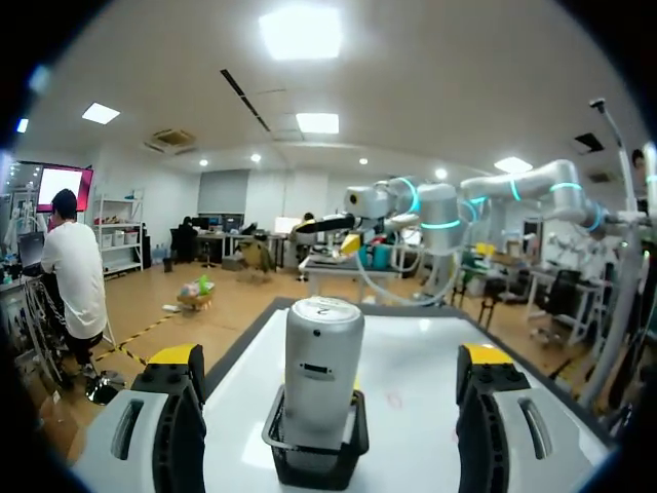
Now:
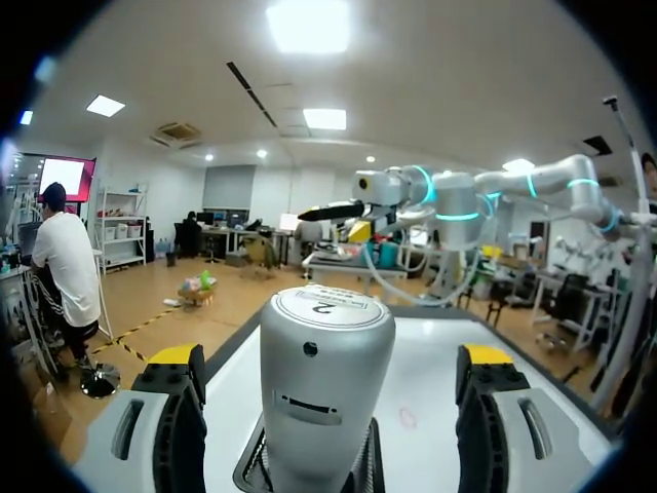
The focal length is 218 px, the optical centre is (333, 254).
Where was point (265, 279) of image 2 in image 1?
[261, 283]
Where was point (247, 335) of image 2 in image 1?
[253, 337]
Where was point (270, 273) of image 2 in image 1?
[266, 276]
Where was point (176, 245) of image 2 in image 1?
[172, 251]
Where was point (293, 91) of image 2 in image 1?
[286, 97]
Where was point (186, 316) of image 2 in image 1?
[186, 321]
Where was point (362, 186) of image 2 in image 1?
[353, 201]
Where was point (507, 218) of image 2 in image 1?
[500, 216]
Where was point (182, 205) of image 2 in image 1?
[177, 211]
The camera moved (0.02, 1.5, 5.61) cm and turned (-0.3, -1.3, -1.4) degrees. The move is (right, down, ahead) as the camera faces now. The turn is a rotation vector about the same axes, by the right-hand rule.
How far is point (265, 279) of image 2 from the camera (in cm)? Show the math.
Match in image 1: (261, 283)
Lens distortion: small
Corrected for the turn = (261, 283) rotated by (0.3, 1.3, 1.4) degrees = (266, 280)
Shift in x = 266 - 265 = 1 px, too small to triangulate
Depth ≈ 359.6 cm
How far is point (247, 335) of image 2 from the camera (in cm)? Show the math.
Match in image 1: (253, 337)
Lens distortion: too large to triangulate
Depth ≈ 39.3 cm
